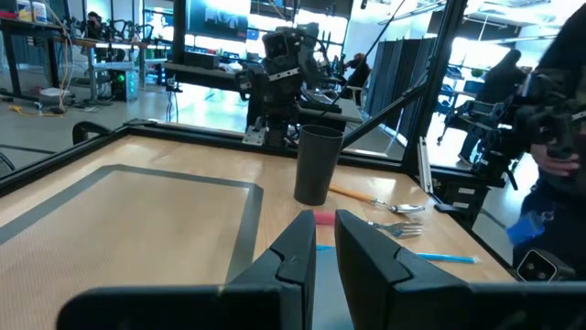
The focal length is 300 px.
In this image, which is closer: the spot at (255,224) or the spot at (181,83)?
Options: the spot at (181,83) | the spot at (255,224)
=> the spot at (255,224)
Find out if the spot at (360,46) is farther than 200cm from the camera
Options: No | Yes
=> Yes
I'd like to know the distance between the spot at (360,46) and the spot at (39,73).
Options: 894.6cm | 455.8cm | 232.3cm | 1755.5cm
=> 455.8cm
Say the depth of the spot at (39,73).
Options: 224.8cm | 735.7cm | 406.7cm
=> 406.7cm
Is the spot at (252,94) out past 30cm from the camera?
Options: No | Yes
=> Yes
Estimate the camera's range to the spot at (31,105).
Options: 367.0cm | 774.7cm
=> 367.0cm
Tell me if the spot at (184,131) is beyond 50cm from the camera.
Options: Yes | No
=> Yes
